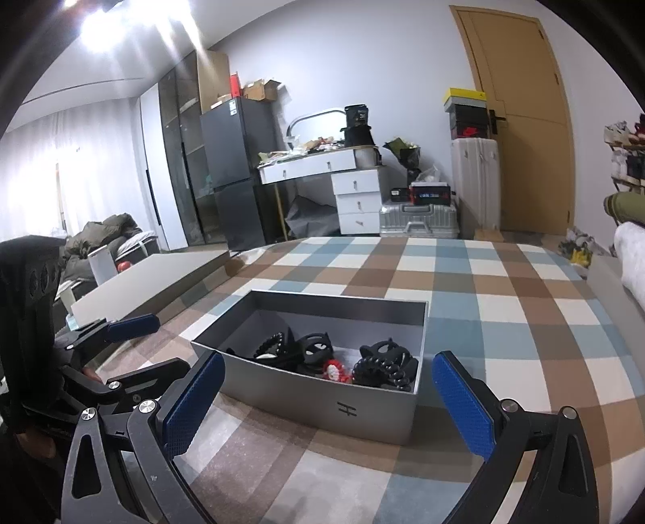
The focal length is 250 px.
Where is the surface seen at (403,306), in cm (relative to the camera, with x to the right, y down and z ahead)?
(6.5, 2.4, 21.2)

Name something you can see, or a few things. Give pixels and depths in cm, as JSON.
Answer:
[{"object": "grey open box", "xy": [322, 398], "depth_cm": 14.6}]

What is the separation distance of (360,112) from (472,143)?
782mm

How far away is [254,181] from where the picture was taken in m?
1.93

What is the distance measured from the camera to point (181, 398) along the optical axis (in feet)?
0.22

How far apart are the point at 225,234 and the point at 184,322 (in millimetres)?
2159

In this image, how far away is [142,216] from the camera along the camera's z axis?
2.56 metres

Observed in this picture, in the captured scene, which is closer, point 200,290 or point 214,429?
point 214,429

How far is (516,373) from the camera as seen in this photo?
0.563ft

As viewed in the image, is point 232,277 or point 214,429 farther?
point 232,277

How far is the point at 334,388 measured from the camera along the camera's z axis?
136mm

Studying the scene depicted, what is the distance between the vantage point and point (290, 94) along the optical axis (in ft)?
6.16

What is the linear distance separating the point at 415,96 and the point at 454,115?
1.479 ft

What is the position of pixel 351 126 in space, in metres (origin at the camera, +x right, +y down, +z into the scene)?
(0.153, -1.083, 1.510)

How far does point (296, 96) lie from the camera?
186.7cm

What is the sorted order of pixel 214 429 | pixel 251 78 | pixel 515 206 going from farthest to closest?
pixel 251 78 > pixel 515 206 > pixel 214 429

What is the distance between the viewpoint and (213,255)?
49.0cm

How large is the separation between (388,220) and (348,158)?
21.30 inches
